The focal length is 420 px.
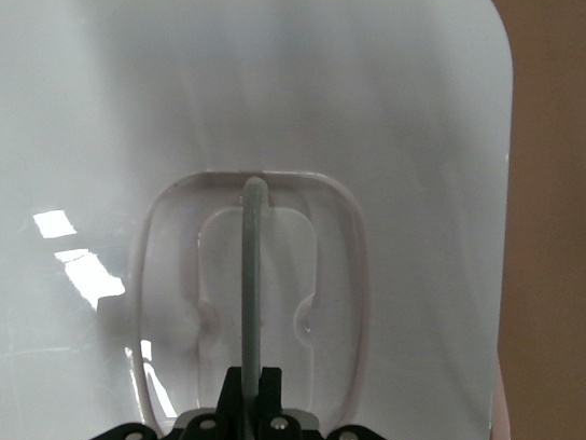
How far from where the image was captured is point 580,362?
1.293ft

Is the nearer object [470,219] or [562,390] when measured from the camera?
[470,219]

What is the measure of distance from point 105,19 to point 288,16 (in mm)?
81

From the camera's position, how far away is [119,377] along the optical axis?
18.7cm

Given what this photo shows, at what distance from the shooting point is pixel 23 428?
172 millimetres

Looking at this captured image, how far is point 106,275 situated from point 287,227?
8.7 centimetres

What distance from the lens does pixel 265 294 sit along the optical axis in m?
0.197

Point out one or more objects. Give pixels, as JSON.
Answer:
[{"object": "clear upright handle", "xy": [250, 285]}]

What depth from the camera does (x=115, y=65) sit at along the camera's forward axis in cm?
18.6

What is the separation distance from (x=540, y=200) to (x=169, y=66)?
0.342m

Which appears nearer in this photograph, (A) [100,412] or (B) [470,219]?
(A) [100,412]

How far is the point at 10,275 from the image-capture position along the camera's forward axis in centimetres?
17.4

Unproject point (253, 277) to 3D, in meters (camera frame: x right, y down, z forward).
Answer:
(-0.016, 0.024, 0.173)

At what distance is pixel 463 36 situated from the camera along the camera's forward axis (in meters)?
0.200

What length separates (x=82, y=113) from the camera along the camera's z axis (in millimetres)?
185

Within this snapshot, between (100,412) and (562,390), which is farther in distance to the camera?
(562,390)

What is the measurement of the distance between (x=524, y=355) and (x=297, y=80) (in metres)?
0.338

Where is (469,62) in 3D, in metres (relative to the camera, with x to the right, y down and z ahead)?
(0.083, -0.074, 0.201)
